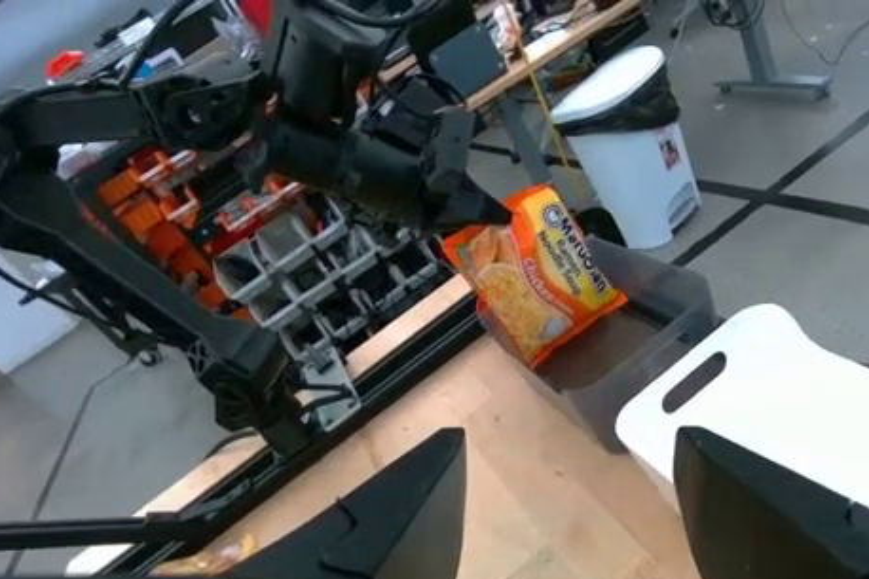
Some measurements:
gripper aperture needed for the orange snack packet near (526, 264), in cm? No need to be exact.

11 cm, roughly.

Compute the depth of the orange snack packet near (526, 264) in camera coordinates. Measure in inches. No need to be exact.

The camera is 22 in from the orange snack packet near (526, 264).

